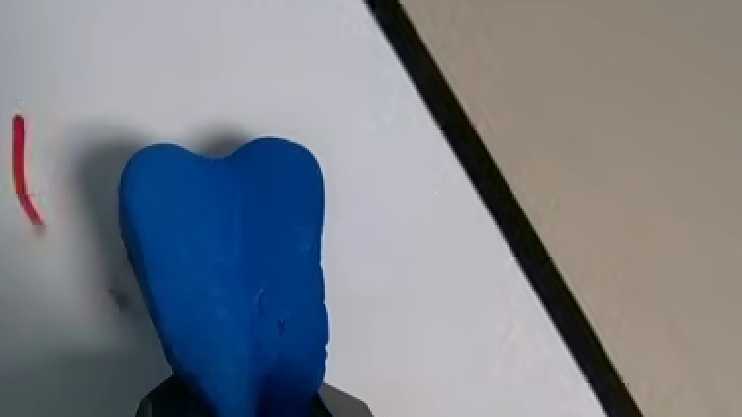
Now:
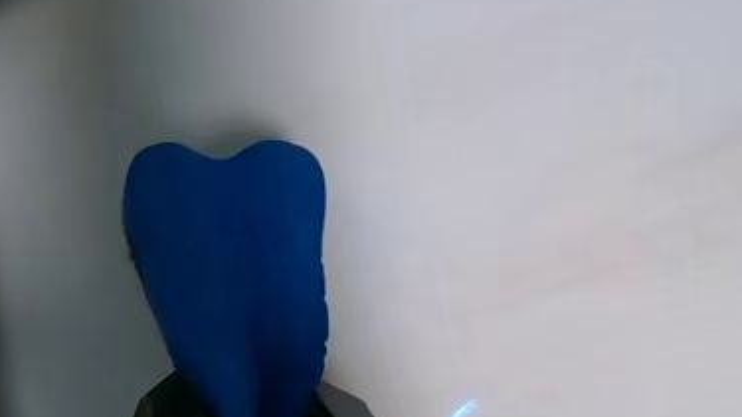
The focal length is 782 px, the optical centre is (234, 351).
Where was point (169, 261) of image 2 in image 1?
moved
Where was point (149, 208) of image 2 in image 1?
moved
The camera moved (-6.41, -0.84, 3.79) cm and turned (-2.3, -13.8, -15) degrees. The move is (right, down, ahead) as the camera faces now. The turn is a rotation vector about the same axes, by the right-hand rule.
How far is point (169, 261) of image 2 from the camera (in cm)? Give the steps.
Same point in image 1: it moved, so can't triangulate
Depth by eye: about 12.0 cm
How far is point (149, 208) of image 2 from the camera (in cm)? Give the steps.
Same point in image 1: it moved, so can't triangulate
Depth by eye: about 12.0 cm
